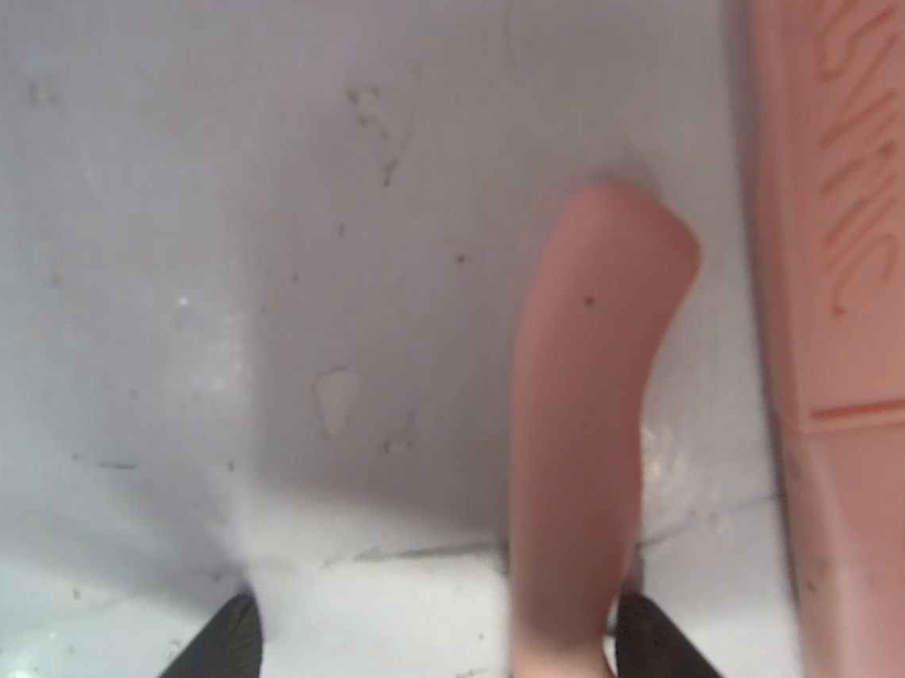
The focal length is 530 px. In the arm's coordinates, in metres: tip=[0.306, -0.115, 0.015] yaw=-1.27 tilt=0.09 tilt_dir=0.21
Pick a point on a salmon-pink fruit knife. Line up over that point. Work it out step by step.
Salmon-pink fruit knife: at (591, 482)
Going straight down, the gripper lands at: (446, 621)
Offset right in the image ≈ 0.021 m
Offset up in the image ≈ 0.032 m
Image right, in the arm's axes = (cos(yaw), sin(yaw)) = (cos(-1.27), sin(-1.27)) = (0.296, -0.955)
Image up, in the arm's axes = (-sin(yaw), cos(yaw)) = (0.955, 0.296)
Move = offset right · image right + offset up · image up = 0.021 · (0.296, -0.955) + 0.032 · (0.955, 0.296) = (0.037, -0.011) m
New position = tip + move = (0.306, -0.115) + (0.037, -0.011) = (0.343, -0.126) m
Length of the move = √(0.037² + (-0.011)²) = 0.039 m
Already lined up (within 0.02 m)? 0.039 ≥ 0.02, so no
